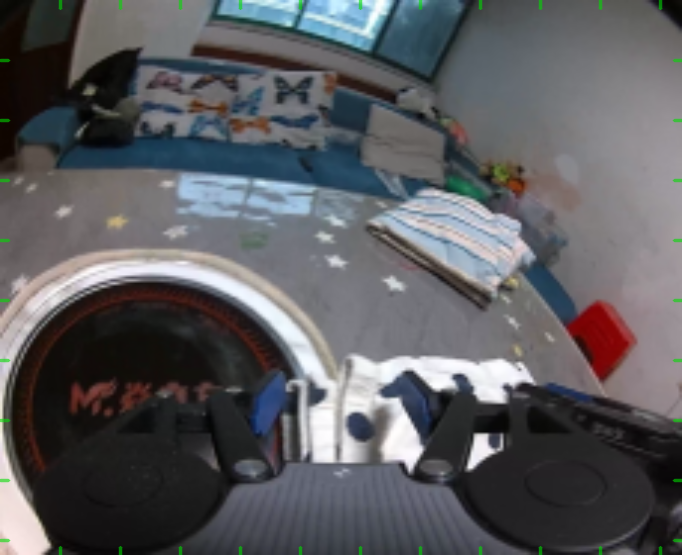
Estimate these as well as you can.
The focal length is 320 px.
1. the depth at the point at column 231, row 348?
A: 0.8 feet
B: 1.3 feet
A
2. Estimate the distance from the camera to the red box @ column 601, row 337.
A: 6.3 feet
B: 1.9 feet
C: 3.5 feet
C
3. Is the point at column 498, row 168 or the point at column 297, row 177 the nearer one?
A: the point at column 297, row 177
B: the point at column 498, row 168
A
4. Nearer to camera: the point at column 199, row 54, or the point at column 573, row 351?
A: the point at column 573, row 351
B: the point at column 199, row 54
A
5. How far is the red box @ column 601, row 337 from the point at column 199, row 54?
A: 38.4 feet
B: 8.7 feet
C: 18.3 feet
B
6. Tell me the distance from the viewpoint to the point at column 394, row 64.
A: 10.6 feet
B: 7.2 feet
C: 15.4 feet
B
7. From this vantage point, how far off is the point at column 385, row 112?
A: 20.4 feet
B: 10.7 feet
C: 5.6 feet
C
